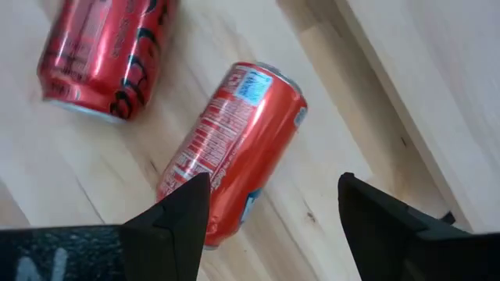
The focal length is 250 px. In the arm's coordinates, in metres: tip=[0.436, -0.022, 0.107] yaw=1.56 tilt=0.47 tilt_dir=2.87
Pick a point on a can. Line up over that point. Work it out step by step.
Can: pixel (237, 140)
Going straight down, the gripper lands at: (260, 179)
Offset right in the image ~ -0.014 m
Offset up in the image ~ 0.023 m
Image right, in the arm's axes = (cos(yaw), sin(yaw)) = (cos(1.56), sin(1.56)) = (0.011, 1.000)
Image up, in the arm's axes = (-sin(yaw), cos(yaw)) = (-1.000, 0.011)
Move = offset right * image right + offset up * image up = -0.014 * (0.011, 1.000) + 0.023 * (-1.000, 0.011) = (-0.023, -0.014) m
Goal = tip + move = (0.436, -0.022) + (-0.023, -0.014) = (0.413, -0.036) m
Distance to move = sqrt((-0.023)**2 + (-0.014)**2) = 0.027 m
Lined up before the move (within 0.02 m)? 0.027 >= 0.02, so no
